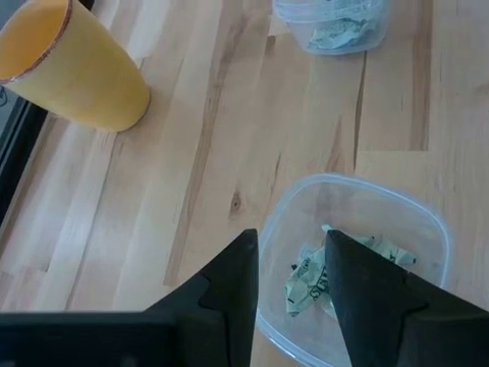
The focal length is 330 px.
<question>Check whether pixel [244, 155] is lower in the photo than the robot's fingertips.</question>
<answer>No</answer>
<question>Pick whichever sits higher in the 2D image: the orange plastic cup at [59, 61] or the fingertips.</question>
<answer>The orange plastic cup at [59, 61]</answer>
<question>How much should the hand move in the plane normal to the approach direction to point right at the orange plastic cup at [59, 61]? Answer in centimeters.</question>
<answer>Left 15.5 cm, up 6.0 cm</answer>
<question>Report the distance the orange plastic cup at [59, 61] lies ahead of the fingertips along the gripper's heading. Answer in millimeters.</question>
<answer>151 mm</answer>
